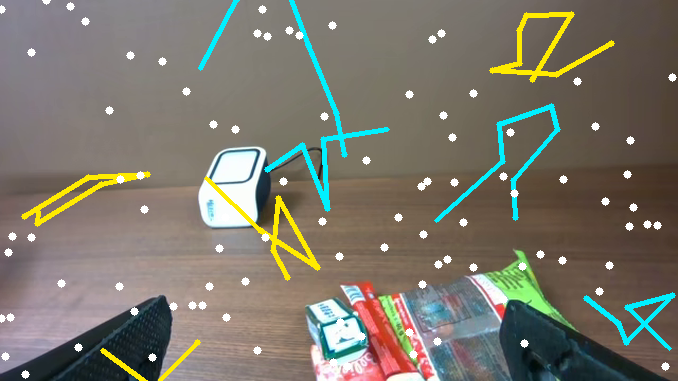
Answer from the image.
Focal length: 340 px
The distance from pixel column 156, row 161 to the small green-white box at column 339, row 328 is 57.1cm.
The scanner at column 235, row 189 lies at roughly 49.8cm from the camera.
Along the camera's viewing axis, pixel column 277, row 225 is 51.1cm out.
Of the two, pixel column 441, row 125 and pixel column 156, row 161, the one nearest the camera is pixel column 441, row 125.
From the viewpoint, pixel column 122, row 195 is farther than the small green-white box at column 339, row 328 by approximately 41.4cm.
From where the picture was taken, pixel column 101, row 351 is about 6.8cm away.
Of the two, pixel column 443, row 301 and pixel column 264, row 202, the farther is pixel column 264, row 202.
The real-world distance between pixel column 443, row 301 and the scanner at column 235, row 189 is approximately 32.5cm.
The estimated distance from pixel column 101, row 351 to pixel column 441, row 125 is 57.5cm.
